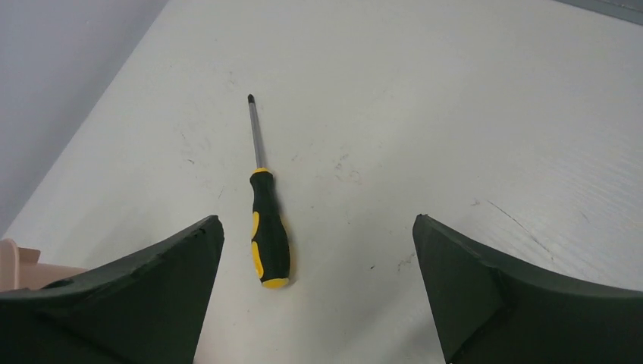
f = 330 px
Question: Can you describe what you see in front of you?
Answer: A screwdriver with a black and yellow handle lies on a pale, scuffed surface, between my two dark gripper fingers. Part of a pinkish object shows at the lower left edge, and there is a grey area in the upper left corner.

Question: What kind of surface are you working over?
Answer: A scuffed, whitish flat surface

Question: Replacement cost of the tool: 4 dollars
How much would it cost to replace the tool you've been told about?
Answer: 4 dollars

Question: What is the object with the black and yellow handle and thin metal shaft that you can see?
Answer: Screwdriver

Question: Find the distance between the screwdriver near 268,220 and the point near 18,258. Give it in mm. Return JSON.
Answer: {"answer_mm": 165}

